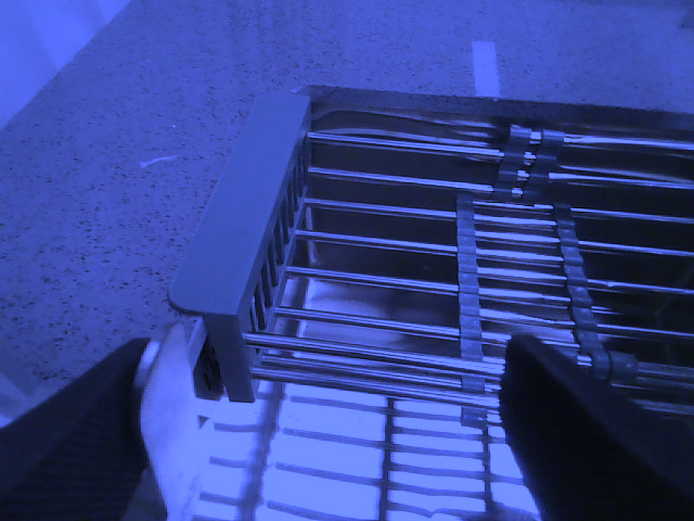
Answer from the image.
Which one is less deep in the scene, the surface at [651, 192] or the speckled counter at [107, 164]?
The speckled counter at [107, 164].
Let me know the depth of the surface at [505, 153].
369mm.
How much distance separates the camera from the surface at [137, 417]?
102mm.
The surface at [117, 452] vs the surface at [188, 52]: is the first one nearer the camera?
Yes.
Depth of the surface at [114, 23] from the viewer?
447mm.
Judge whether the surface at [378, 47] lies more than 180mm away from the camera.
Yes.
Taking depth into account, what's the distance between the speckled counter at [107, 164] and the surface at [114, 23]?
194mm.
